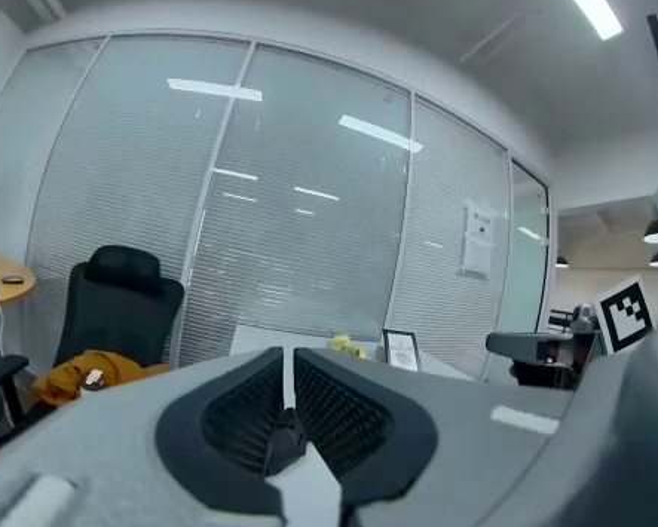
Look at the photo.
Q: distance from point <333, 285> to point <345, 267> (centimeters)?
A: 11.4
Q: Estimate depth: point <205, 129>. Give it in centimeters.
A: 92.7
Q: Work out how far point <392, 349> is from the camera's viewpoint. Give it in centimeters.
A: 94.2
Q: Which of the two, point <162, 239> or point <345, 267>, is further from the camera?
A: point <345, 267>
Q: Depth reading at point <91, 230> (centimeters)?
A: 75.4
